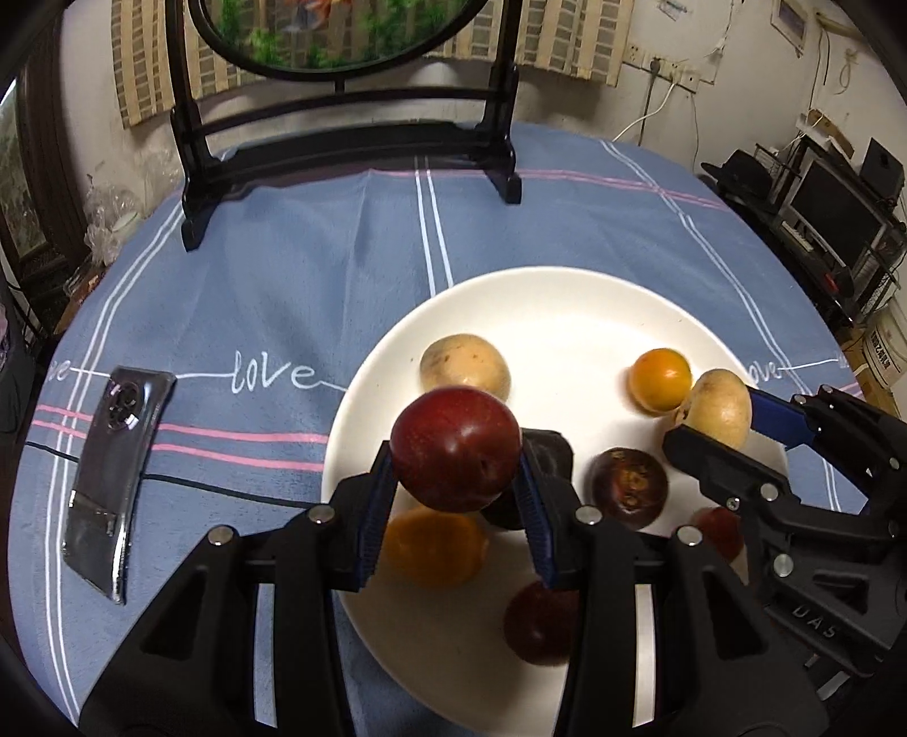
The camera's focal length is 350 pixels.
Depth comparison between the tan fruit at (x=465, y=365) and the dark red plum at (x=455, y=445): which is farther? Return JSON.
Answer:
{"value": "tan fruit"}
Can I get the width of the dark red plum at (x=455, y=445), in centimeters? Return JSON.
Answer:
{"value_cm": 3.9}
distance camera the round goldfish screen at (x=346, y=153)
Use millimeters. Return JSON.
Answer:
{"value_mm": 310}
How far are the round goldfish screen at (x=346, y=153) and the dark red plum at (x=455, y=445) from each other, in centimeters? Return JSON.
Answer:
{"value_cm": 34.3}
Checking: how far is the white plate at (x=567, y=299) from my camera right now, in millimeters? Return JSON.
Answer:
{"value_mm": 206}
